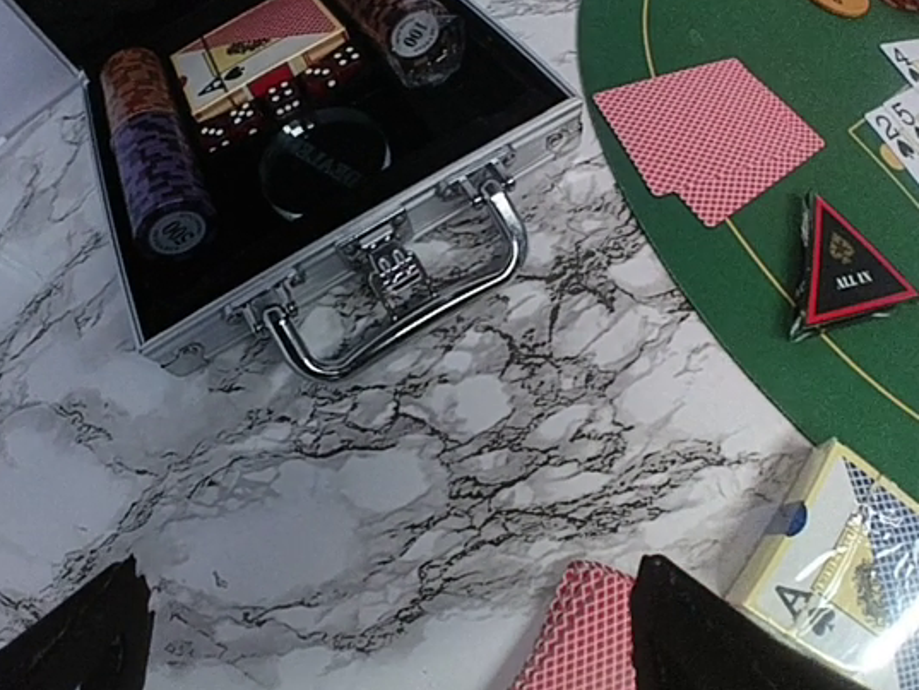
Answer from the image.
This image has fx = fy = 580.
**What's the move from fingertips to the triangular marker near <853, 279>, per gripper axis, in cm? Return JSON. Count right and up and forward as positive.**
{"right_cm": 18.4, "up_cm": 2.2, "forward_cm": 10.1}

